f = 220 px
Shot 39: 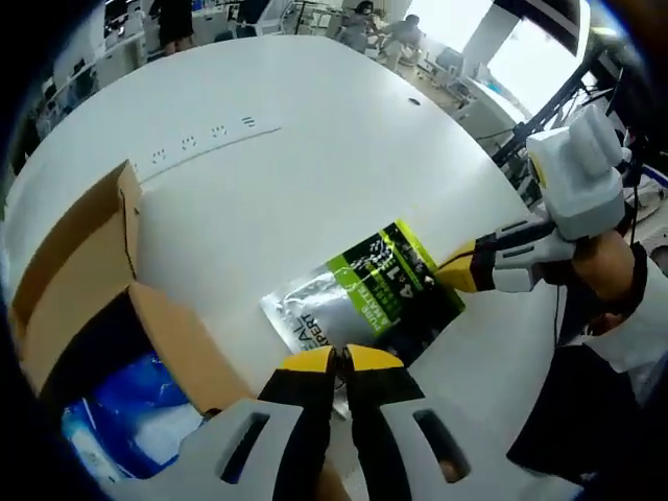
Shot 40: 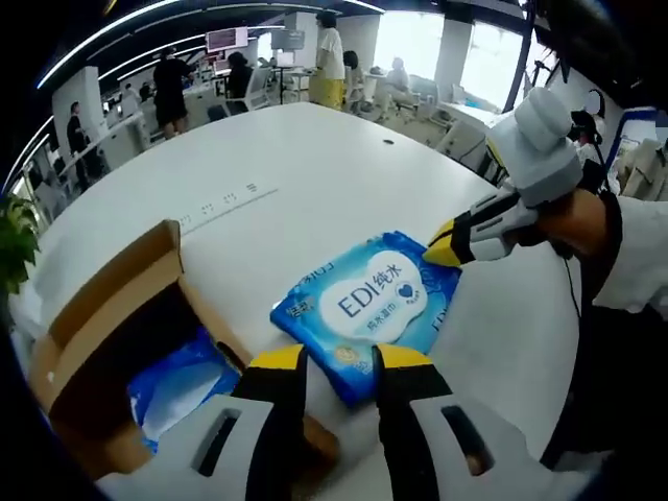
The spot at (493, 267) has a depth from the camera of 0.271 m.
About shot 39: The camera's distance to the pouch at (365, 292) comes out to 0.185 m.
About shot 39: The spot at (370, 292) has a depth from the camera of 0.185 m.
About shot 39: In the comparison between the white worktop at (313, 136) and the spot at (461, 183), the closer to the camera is the white worktop at (313, 136).
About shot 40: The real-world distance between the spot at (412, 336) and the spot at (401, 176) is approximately 0.326 m.
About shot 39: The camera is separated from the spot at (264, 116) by 0.250 m.
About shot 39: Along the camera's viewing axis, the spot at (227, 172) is 0.198 m out.
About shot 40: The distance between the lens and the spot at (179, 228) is 0.127 m.
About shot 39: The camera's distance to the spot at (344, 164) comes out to 0.247 m.
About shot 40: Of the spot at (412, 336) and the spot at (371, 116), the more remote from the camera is the spot at (371, 116).
